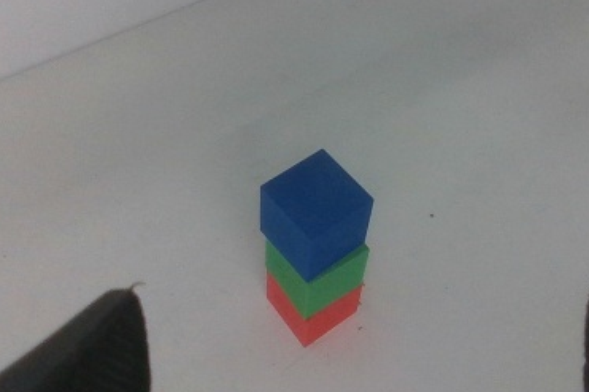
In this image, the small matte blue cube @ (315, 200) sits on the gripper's left.
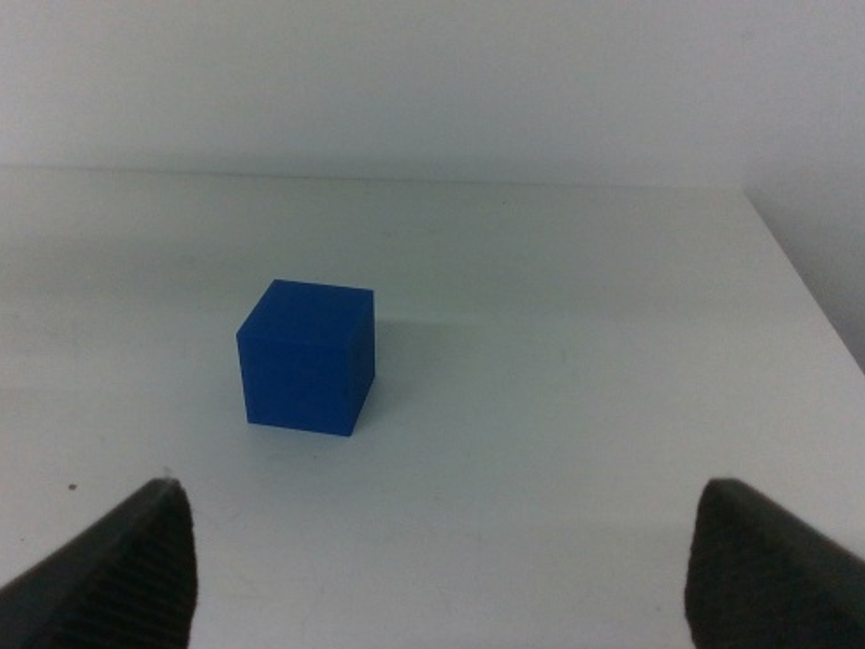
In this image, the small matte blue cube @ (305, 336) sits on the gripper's left.
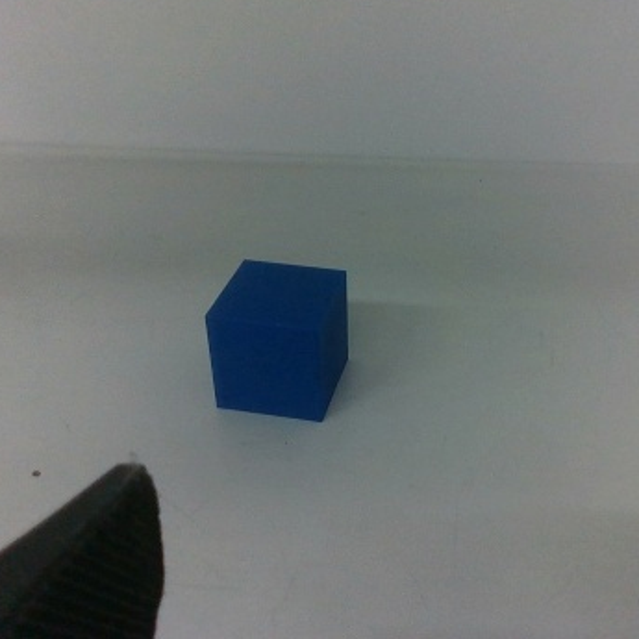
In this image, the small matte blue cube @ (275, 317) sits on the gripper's left.
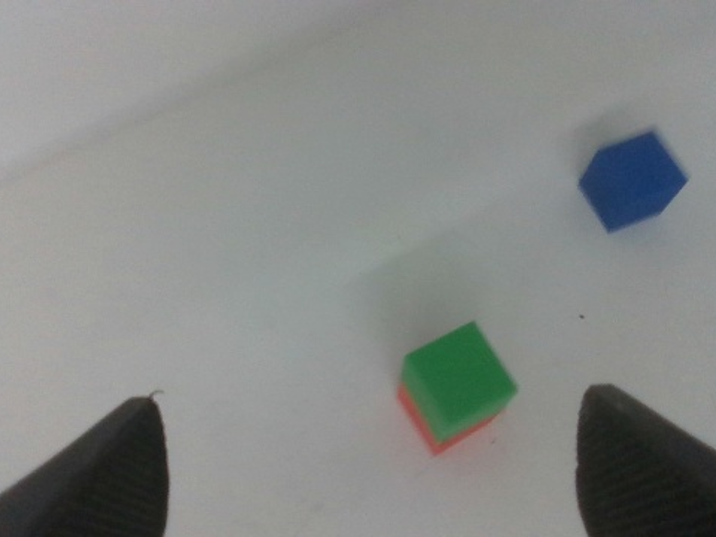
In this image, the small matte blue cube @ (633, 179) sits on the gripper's right.
